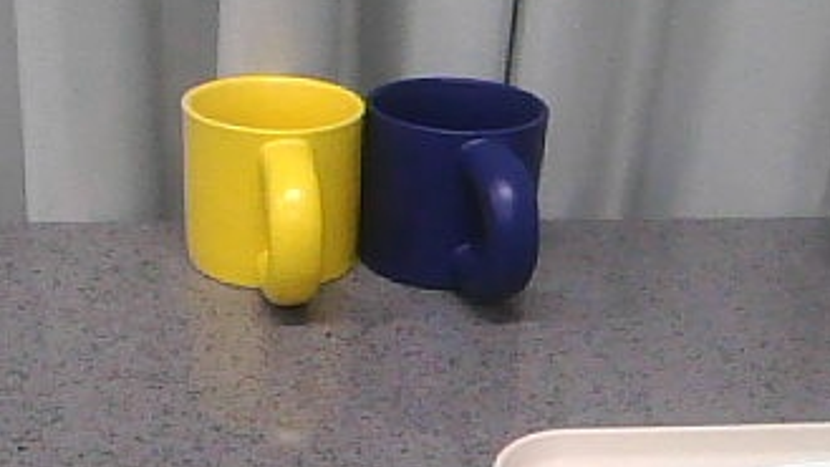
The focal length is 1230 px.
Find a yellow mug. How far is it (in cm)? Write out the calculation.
Position in the image: (273, 137)
Opposite edges: (185, 190), (359, 190)
Size in the image = 359 - 185 = 174 px
Physical size ≈ 8.4 cm
Distance = focal length · physical size / size in the image = 1230 · 8.4 / 174 = 59.4 cm
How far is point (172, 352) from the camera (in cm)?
54.4
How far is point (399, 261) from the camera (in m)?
0.607
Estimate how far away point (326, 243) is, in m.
0.591
